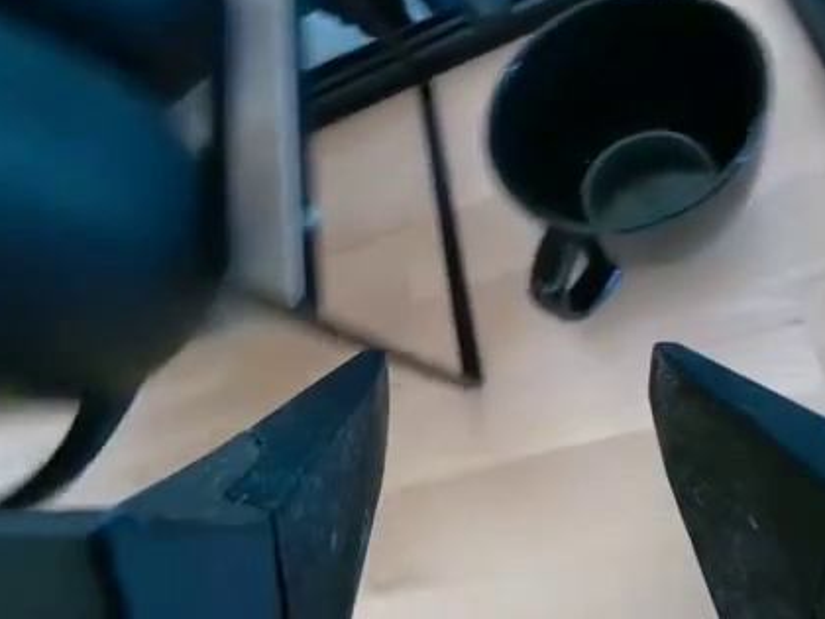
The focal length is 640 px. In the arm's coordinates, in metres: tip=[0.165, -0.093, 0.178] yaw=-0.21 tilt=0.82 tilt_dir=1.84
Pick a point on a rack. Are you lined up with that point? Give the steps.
Rack: at (454, 236)
Going straight down, the gripper lands at: (686, 447)
Offset right in the image: about -0.113 m
Offset up in the image: about 0.120 m
Image right, in the arm's axes = (cos(yaw), sin(yaw)) = (cos(-0.21), sin(-0.21)) = (0.978, -0.208)
Image up, in the arm's axes = (-sin(yaw), cos(yaw)) = (0.208, 0.978)
Move = offset right * image right + offset up * image up = -0.113 * (0.978, -0.208) + 0.120 * (0.208, 0.978) = (-0.086, 0.141) m
Target = tip + move = (0.165, -0.093) + (-0.086, 0.141) = (0.079, 0.048) m
Length of the move = sqrt((-0.086)^2 + 0.141^2) = 0.165 m
Lined up (within 0.02 m)? 0.165 >= 0.02, so no
